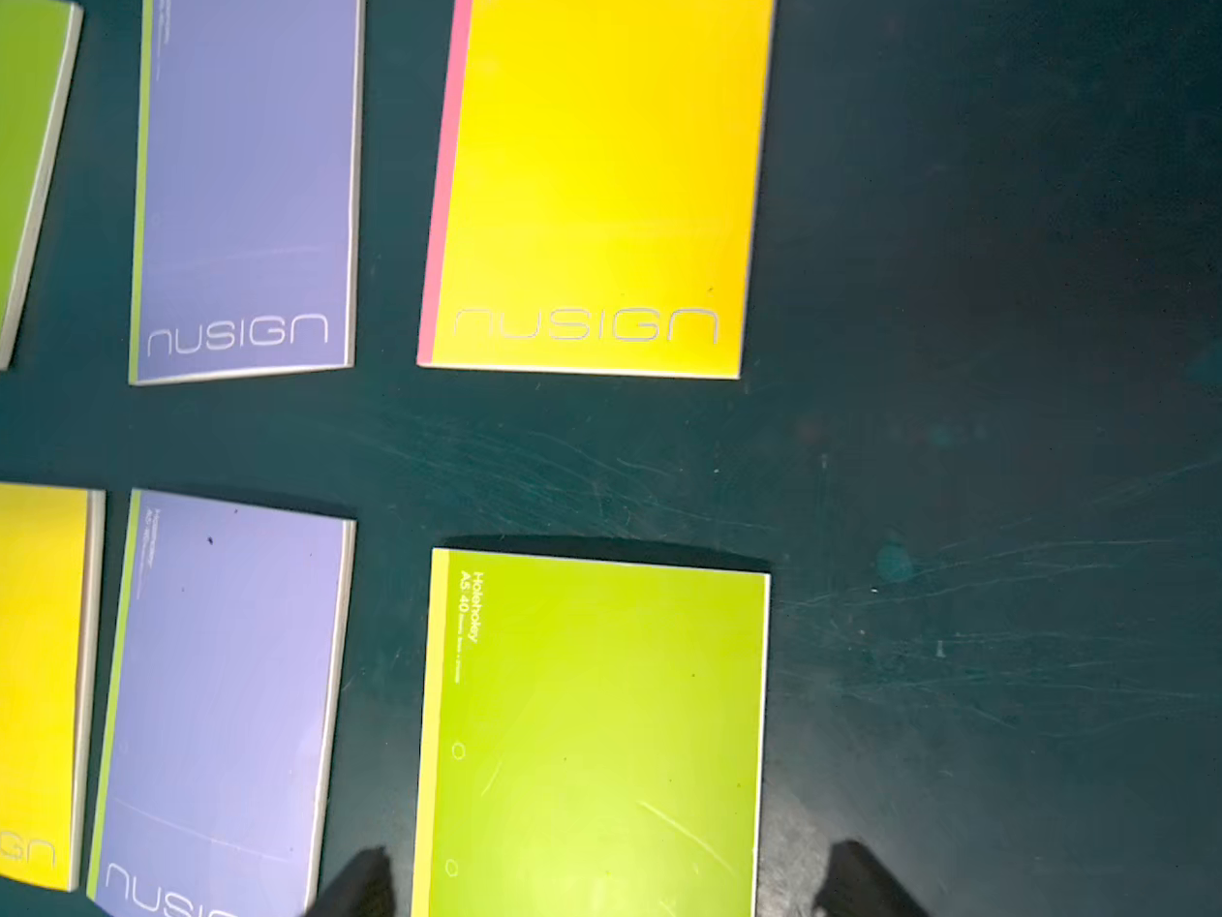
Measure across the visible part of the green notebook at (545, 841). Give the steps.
Physical size ≈ 15.1 cm
Endpoints: (417, 834), (756, 854)
Apparent size = √((756 - 417)² + (854 - 834)²) = 340 px
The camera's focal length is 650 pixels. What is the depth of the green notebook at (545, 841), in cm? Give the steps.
Depth = focal length × physical size / apparent size = 650 × 15.1 / 340 = 28.9 cm
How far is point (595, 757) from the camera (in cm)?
27.3
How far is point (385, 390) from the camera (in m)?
0.315
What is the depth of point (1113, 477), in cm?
21.9
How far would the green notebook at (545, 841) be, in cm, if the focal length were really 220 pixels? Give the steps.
Depth = focal length × physical size / apparent size = 220 × 15.1 / 340 = 9.8 cm
